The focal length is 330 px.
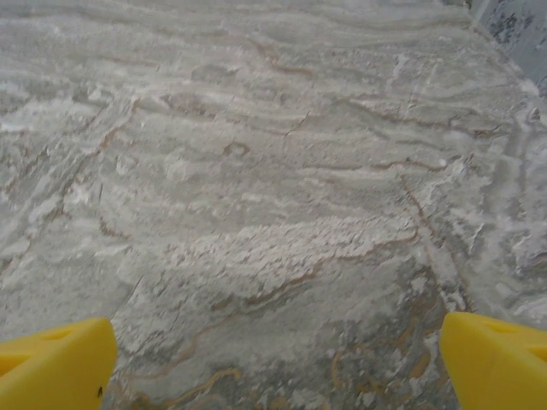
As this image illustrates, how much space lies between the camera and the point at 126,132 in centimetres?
19.9

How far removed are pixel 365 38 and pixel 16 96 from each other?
0.263 meters

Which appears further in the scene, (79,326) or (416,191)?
(416,191)

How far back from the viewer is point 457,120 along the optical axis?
0.744 ft

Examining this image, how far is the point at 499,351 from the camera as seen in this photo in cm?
7.1

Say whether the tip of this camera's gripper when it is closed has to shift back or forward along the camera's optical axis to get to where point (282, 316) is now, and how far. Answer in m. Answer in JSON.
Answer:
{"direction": "forward", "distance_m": 0.049}

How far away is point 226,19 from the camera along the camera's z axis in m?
0.286

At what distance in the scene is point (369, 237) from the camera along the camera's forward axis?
168 mm

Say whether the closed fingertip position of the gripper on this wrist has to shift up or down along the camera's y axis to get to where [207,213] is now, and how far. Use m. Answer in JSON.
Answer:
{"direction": "up", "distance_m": 0.031}

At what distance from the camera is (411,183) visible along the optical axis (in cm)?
19.1

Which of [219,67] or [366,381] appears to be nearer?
[366,381]

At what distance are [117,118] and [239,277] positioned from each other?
13.1cm

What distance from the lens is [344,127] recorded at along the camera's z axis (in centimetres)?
21.4

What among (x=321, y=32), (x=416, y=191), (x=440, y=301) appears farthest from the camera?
(x=321, y=32)

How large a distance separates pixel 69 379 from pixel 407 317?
0.126 metres

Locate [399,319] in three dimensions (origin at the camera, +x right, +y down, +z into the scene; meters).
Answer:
(0.054, 0.050, 0.144)

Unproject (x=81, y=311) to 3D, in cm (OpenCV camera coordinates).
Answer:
(-8.0, 4.4, 13.8)

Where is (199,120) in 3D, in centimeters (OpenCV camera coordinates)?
(-4.7, -5.3, 20.9)

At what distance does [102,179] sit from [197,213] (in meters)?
0.056

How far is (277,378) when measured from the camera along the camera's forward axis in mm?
128

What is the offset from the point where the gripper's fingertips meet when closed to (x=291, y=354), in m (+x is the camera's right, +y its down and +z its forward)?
(0.006, 0.024, 0.040)

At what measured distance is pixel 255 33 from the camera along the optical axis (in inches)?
10.82

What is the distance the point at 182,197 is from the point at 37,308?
7.8 centimetres

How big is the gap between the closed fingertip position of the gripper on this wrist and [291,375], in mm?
48

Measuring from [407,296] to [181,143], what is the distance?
0.482ft

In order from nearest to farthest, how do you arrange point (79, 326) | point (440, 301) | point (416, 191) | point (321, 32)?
point (79, 326) → point (440, 301) → point (416, 191) → point (321, 32)

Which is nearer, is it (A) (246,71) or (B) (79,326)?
(B) (79,326)
